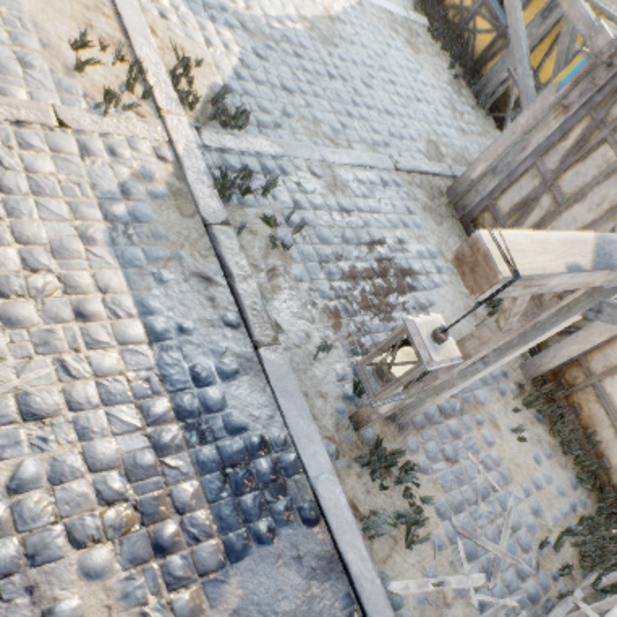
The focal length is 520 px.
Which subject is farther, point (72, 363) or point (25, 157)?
point (25, 157)

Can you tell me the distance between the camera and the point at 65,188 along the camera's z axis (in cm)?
512

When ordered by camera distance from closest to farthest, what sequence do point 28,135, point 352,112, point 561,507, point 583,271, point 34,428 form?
point 583,271 → point 34,428 → point 28,135 → point 561,507 → point 352,112

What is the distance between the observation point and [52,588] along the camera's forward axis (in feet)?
10.9

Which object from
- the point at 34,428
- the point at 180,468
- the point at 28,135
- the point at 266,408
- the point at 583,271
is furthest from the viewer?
the point at 28,135

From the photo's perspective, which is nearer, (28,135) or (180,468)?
(180,468)

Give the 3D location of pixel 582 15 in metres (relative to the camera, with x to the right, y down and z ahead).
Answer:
(3.42, -3.56, 6.73)

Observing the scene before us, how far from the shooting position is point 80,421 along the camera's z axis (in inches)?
158

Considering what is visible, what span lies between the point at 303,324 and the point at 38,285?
7.94 ft

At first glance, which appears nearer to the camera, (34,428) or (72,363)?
(34,428)

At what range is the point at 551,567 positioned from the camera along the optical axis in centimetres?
545

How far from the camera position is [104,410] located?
4.14 meters

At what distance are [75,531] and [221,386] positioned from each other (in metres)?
1.66

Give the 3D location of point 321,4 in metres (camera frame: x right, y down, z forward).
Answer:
(0.30, -5.00, 9.64)

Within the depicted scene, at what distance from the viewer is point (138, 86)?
6306 millimetres

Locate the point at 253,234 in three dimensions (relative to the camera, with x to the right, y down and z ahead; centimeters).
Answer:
(-57, -77, 597)

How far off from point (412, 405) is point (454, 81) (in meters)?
8.25

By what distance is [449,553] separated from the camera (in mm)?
4899

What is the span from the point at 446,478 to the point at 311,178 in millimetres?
4103

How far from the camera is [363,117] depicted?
333 inches

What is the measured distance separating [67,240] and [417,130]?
6.32 metres

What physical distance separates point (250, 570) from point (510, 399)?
4336 mm

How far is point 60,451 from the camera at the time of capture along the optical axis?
3839 mm
